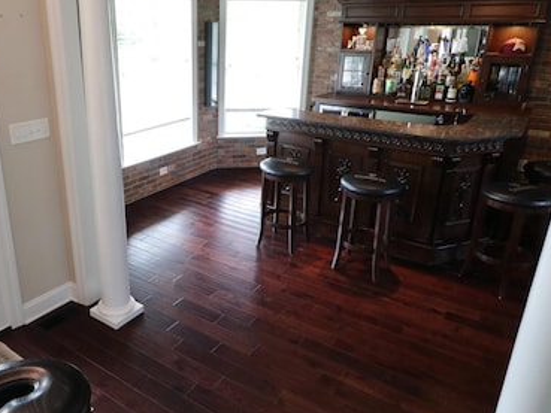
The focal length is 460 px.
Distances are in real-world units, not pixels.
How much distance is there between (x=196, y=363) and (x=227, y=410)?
1.35 ft

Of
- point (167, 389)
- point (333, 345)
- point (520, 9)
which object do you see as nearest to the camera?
point (167, 389)

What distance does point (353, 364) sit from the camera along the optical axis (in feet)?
9.82

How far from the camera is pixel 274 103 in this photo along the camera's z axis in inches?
267

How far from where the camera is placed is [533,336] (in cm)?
174

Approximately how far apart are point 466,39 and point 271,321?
14.4ft

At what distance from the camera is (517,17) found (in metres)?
5.24

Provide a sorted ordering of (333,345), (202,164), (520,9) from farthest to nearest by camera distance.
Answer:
(202,164) → (520,9) → (333,345)

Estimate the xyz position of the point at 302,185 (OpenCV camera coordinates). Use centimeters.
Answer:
(24, -21, 465)

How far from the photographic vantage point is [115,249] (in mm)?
2990

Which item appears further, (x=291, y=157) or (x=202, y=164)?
(x=202, y=164)

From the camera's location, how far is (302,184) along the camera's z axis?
4.56m

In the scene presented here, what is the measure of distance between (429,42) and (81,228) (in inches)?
190

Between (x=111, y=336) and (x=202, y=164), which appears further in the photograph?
(x=202, y=164)

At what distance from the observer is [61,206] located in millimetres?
3087

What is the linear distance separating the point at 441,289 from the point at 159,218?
2.79 m

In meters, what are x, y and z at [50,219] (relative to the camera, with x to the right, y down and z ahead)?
(-1.59, 0.10, 3.03)

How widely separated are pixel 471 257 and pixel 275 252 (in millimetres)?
1587

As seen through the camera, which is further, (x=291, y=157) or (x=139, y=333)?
(x=291, y=157)

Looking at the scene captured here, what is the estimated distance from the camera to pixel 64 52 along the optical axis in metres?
2.69

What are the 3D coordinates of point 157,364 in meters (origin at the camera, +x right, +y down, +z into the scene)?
(-0.74, 0.99, 2.81)

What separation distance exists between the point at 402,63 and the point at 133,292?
14.7 feet

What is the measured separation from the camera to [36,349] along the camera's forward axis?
2799 mm
